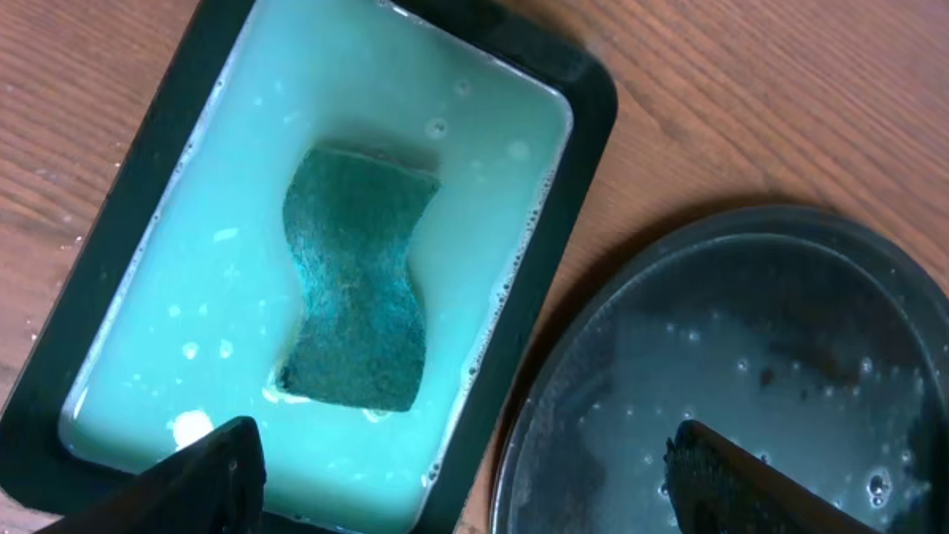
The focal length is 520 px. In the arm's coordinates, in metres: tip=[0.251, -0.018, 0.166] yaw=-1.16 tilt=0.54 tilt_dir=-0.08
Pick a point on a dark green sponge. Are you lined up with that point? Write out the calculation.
Dark green sponge: pixel (358, 197)
Going straight down, the gripper lands at: (377, 342)
Offset right in the image ~ -0.009 m
Offset up in the image ~ 0.065 m
Image right, in the arm's axes = (cos(yaw), sin(yaw)) = (cos(-1.16), sin(-1.16)) = (0.399, -0.917)
Image up, in the arm's axes = (-sin(yaw), cos(yaw)) = (0.917, 0.399)
Move = offset right * image right + offset up * image up = -0.009 * (0.399, -0.917) + 0.065 * (0.917, 0.399) = (0.056, 0.034) m
New position = tip + move = (0.251, -0.018) + (0.056, 0.034) = (0.307, 0.016) m
Length of the move = sqrt(0.056**2 + 0.034**2) = 0.066 m
Lined up (within 0.02 m)? 0.066 >= 0.02, so no
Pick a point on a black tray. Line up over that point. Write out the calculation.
Black tray: pixel (54, 483)
Going straight down, the gripper lands at: (377, 342)
Offset right in the image ~ -0.130 m
Offset up in the image ~ -0.056 m
Image right, in the arm's axes = (cos(yaw), sin(yaw)) = (cos(-1.16), sin(-1.16)) = (0.399, -0.917)
Image up, in the arm's axes = (-sin(yaw), cos(yaw)) = (0.917, 0.399)
Move = offset right * image right + offset up * image up = -0.130 * (0.399, -0.917) + (-0.056) * (0.917, 0.399) = (-0.103, 0.097) m
New position = tip + move = (0.251, -0.018) + (-0.103, 0.097) = (0.148, 0.079) m
Length of the move = sqrt((-0.103)**2 + 0.097**2) = 0.141 m
Lined up before moving (within 0.02 m)? 0.141 >= 0.02, so no
